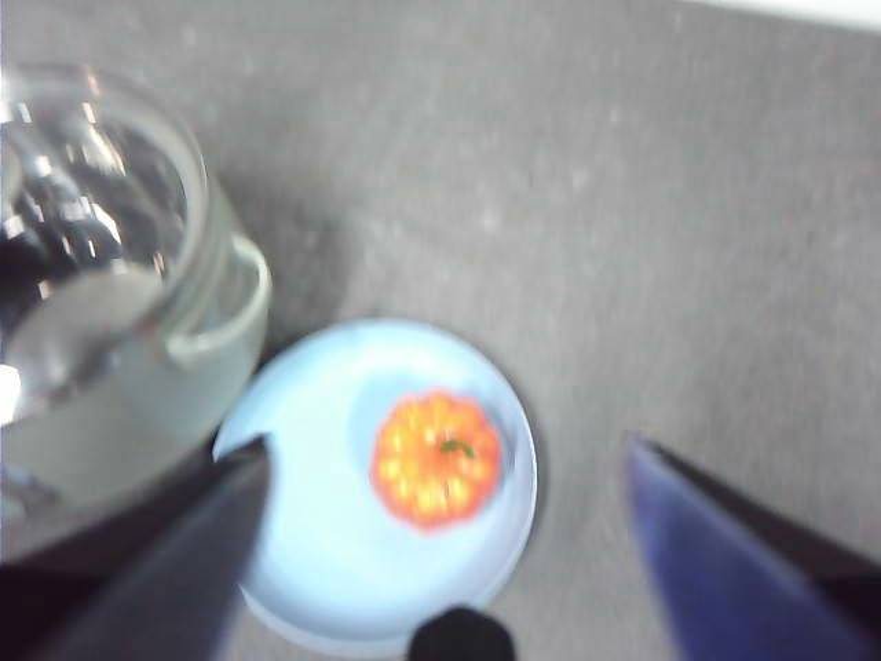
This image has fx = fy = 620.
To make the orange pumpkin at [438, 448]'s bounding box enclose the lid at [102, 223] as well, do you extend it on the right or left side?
Left.

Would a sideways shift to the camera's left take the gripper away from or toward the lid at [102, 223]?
Toward.

